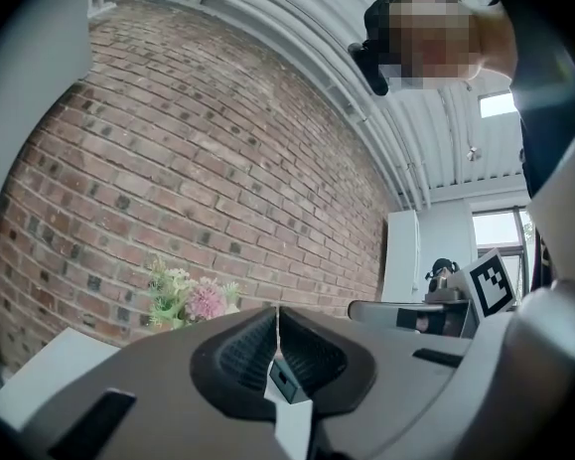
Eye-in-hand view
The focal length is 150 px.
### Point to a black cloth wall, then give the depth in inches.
I can't see the black cloth wall here.

### I need the actual distance from point (246, 297) to point (152, 152), not the on-screen one. Round it.
23 inches

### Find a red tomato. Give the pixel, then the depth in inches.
There isn't a red tomato in this view.

### So is point (327, 293) further from the camera than 20 inches, would you say? Reply YES or NO.
YES

### Where in the image do you see the brick wall, and how far from the camera (in inches)?
(179, 161), 15 inches

